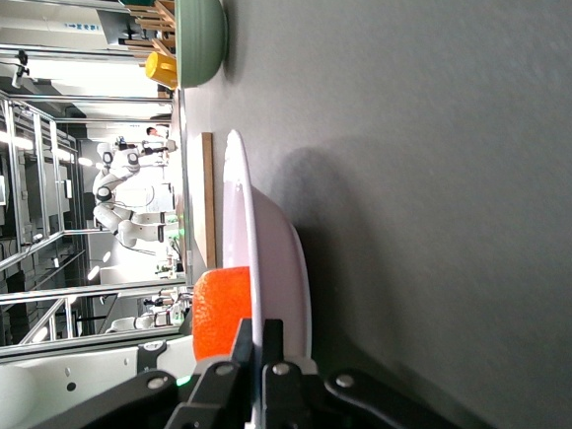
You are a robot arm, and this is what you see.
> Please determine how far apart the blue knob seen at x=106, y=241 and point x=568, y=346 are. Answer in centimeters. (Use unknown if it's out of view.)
unknown
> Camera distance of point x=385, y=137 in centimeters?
13.8
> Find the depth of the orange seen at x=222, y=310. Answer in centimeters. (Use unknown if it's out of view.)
20.0
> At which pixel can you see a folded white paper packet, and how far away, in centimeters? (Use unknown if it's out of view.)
unknown
